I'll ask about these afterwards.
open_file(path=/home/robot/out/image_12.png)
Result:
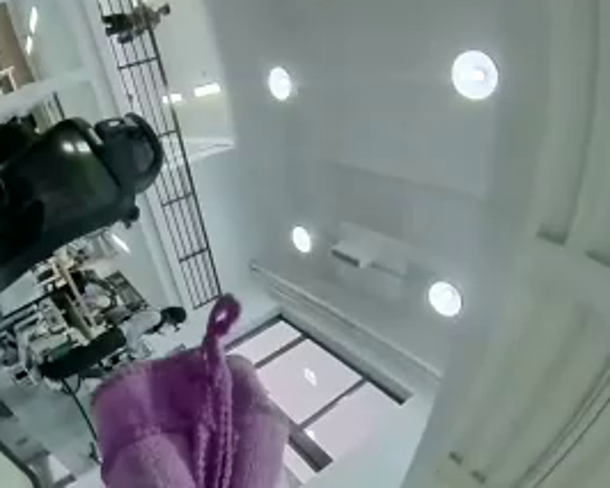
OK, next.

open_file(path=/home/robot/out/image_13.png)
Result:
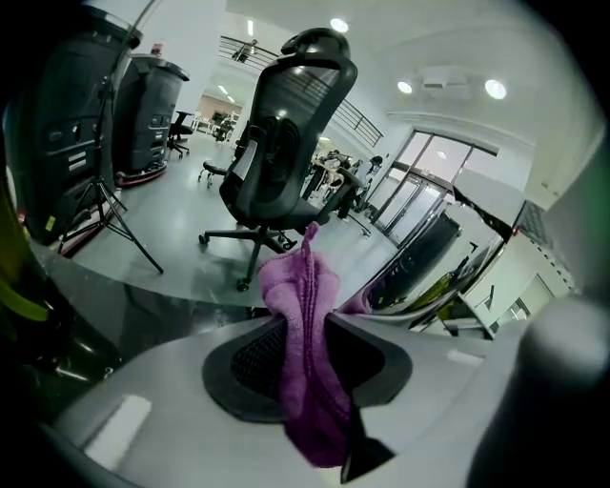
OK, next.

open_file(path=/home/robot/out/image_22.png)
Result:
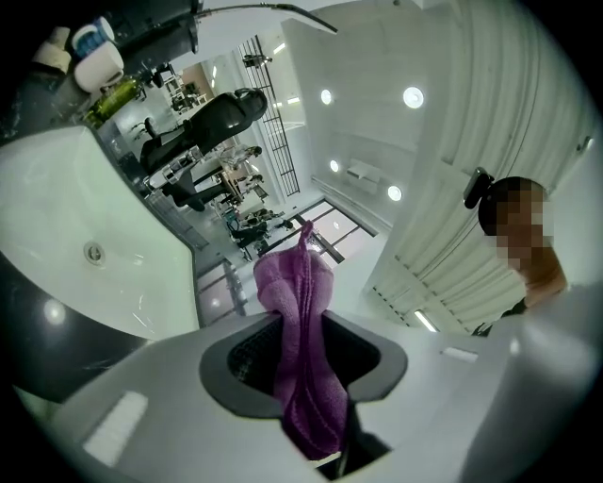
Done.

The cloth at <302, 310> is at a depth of 0.10 m.
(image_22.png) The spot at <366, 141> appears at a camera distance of 3.74 m.
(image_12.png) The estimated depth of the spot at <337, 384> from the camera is 5.63 m.
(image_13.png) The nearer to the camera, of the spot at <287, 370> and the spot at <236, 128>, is the spot at <287, 370>.
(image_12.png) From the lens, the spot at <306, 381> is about 5.67 m away.
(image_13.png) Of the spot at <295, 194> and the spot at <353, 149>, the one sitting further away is the spot at <353, 149>.
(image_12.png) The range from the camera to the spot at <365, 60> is 4.58 m.
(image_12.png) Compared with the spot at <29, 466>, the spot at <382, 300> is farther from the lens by 5.38 m.
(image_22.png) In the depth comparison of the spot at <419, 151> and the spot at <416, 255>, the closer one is the spot at <419, 151>.
